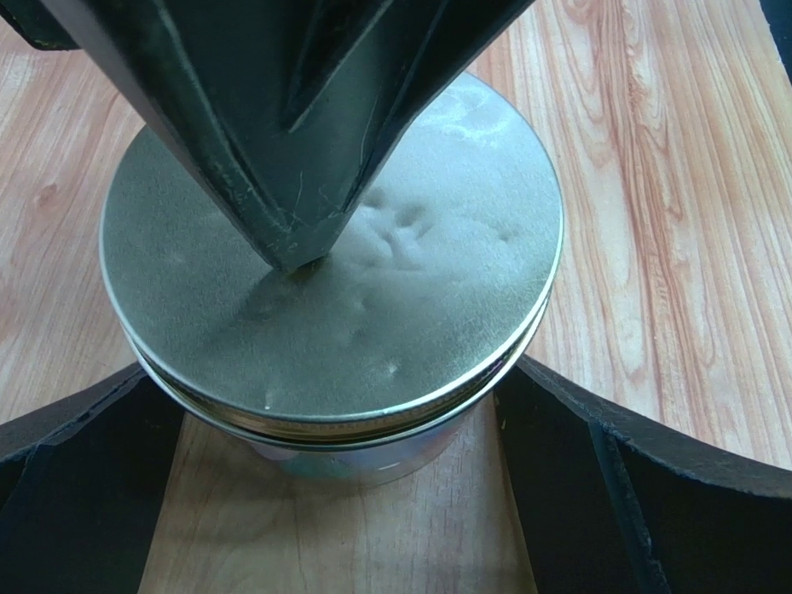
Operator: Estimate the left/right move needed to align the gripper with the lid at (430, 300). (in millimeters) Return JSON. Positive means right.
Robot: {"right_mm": 15}
